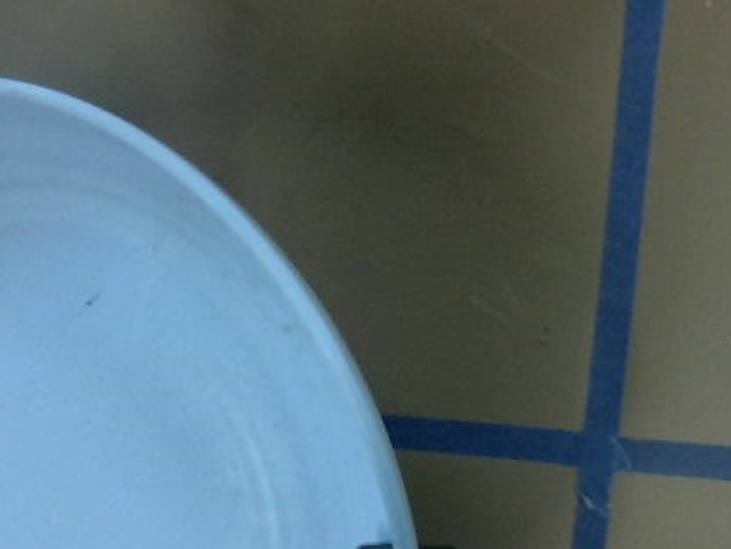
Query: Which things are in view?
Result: Pale round dish, blue tape, brownish surface
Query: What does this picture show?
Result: Part of a round, pale dish with a raised rim sits on a brownish surface marked with crossing strips of blue tape.
Query: I want to know how far pixel (430, 49) is from the plate located at (46, 444).
Result: 14.5 centimetres.
Query: What's the distance to the plate located at (46, 444) from the camera position?
Result: 20.5 centimetres.
Query: Work out whether pixel (644, 197) or pixel (274, 353) is the more distant one.
Result: Pixel (644, 197).
Query: What is the distance between pixel (358, 346) and pixel (644, 197), measured point to point?
Result: 8.8 centimetres.
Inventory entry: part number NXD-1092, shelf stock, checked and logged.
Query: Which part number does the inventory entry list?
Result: The inventory entry lists part number NXD-1092.
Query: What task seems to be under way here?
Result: The photo doesn't make the task clear, though the camera is close over a dish and may be working with it.
